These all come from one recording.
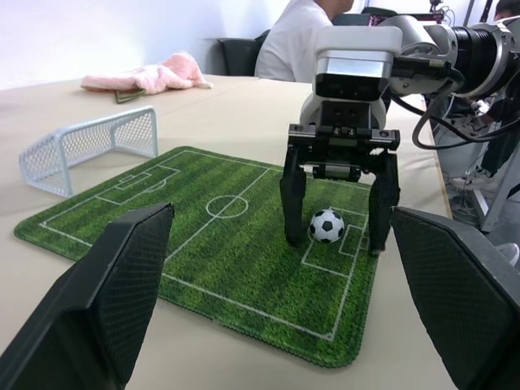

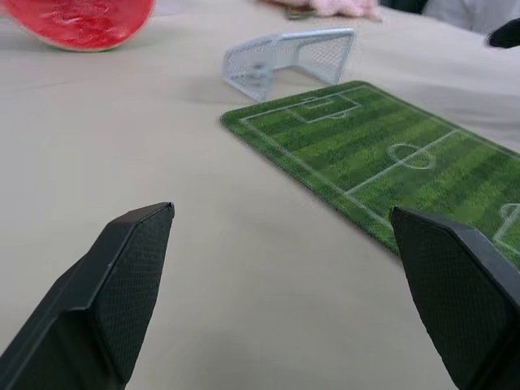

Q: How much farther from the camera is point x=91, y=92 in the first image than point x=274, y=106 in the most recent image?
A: 38.2 cm
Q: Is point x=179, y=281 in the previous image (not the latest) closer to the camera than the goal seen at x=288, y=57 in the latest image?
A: yes
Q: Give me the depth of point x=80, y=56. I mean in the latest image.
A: 31.2 cm
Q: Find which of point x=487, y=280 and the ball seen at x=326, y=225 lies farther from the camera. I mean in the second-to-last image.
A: the ball seen at x=326, y=225
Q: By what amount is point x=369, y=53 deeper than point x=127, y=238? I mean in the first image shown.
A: 11.7 cm
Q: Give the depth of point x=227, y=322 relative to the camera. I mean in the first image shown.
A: 15.3 cm
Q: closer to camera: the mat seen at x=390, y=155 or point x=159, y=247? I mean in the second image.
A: point x=159, y=247
